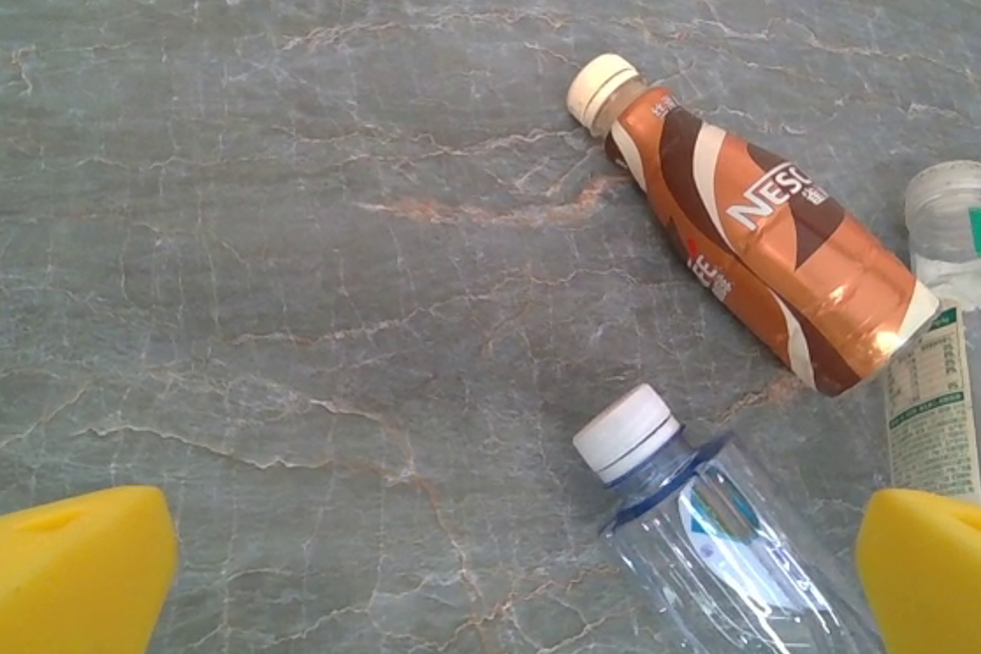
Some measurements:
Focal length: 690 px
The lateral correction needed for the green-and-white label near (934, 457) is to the right.
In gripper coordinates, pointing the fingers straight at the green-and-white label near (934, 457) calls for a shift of 14.7 cm right and 9.3 cm down.
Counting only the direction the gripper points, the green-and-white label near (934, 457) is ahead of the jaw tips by 12.0 cm.
